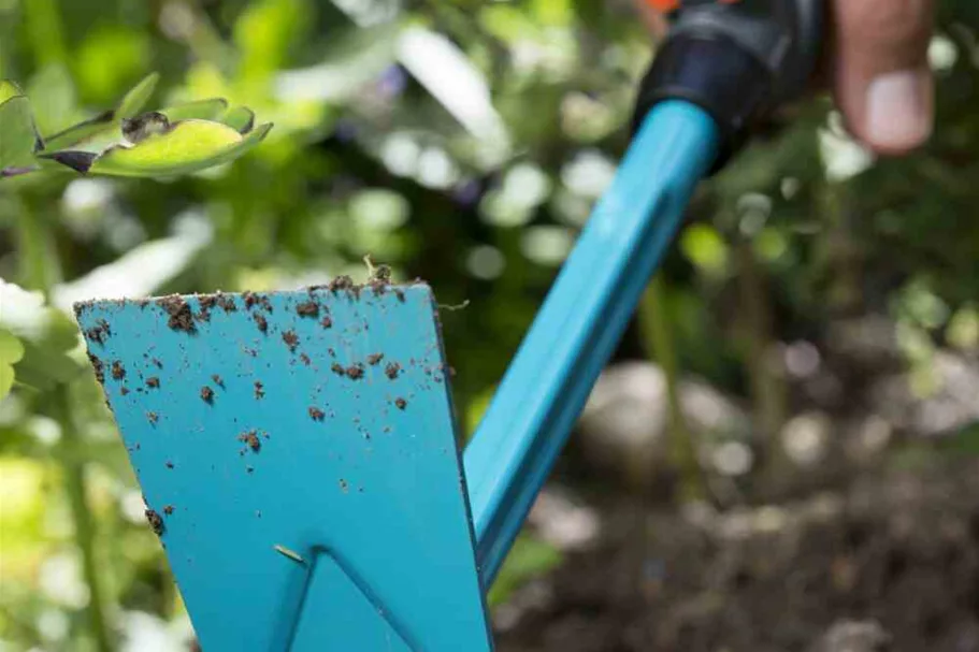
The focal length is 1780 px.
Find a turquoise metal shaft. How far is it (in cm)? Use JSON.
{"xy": [584, 324], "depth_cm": 46.4}
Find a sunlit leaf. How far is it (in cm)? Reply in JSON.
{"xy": [178, 150], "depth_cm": 37.8}
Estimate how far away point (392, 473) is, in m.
0.399
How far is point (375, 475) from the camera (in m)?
0.401
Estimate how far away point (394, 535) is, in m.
0.404
